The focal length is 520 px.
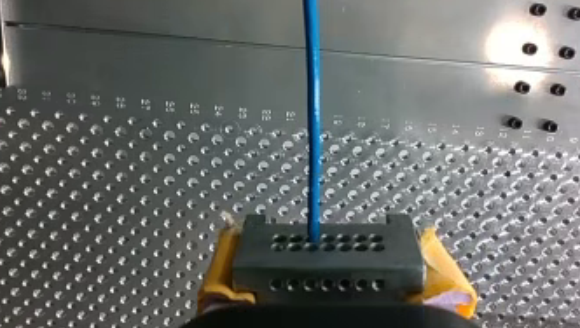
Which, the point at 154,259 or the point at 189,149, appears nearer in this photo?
the point at 189,149

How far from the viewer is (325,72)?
0.428m

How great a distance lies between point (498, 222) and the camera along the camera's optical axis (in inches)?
18.04

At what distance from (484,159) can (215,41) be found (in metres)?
0.245

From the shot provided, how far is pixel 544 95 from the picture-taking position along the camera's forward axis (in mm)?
424

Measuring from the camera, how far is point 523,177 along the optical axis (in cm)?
44.5

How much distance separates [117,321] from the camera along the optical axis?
50.4 centimetres

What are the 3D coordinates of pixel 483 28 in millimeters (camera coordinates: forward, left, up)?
(412, -153, 107)

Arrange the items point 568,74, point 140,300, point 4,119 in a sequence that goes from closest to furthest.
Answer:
1. point 568,74
2. point 4,119
3. point 140,300

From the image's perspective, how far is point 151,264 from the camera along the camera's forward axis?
0.485 m

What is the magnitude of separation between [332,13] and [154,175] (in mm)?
203

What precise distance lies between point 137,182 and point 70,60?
11.2 centimetres

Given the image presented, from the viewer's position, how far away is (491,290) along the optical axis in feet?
1.570

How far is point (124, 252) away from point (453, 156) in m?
0.303

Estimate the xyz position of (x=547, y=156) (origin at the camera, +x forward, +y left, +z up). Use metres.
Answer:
(0.439, -0.220, 0.007)

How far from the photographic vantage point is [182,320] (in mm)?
501

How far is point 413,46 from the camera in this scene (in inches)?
16.47

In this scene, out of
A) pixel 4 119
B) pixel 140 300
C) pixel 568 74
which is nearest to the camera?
pixel 568 74

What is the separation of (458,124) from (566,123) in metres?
0.090

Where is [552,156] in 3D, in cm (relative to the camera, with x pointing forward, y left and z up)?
(43.9, -22.4, 0.7)

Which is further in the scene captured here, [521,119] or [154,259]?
[154,259]

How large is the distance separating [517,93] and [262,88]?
210mm

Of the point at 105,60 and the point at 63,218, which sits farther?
the point at 63,218
